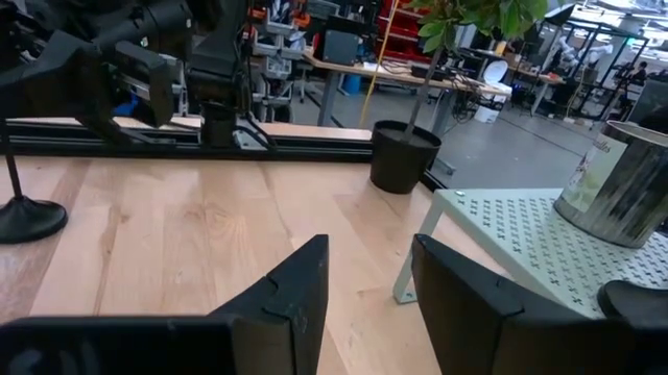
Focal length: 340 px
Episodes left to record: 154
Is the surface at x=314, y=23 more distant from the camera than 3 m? No
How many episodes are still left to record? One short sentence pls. There are 154 episodes left to record.
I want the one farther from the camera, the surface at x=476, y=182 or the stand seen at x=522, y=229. surface at x=476, y=182
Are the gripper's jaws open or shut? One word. Open
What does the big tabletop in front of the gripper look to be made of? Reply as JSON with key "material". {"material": "wood"}
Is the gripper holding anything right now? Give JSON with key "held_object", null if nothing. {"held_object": null}
